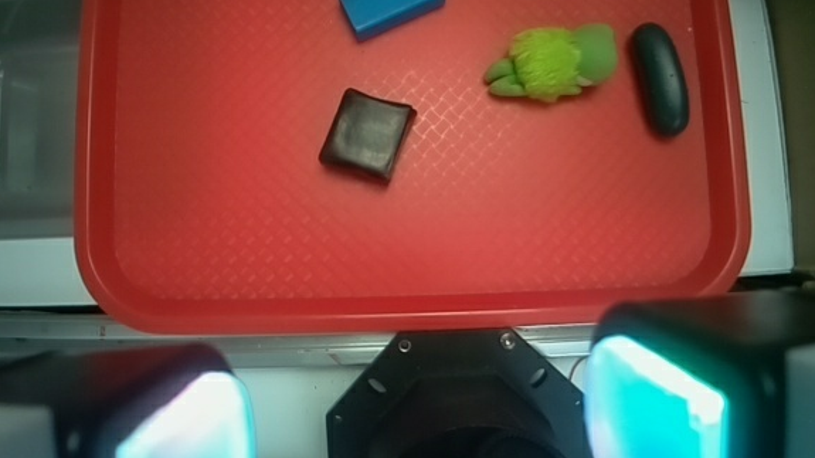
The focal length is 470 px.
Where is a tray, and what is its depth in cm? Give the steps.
Location: (248, 271)
Edge pixels: (80, 97), (737, 97)
Span in pixels = 737 - 80 = 657 px
Real span ≈ 41.2 cm
Distance from the camera = focal length × real span / span in pixels = 470 × 41.2 / 657 = 29.5 cm
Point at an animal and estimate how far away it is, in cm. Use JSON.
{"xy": [553, 65], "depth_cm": 26.7}
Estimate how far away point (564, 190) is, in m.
0.29
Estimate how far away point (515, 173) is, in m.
0.29
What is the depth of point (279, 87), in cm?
29.1
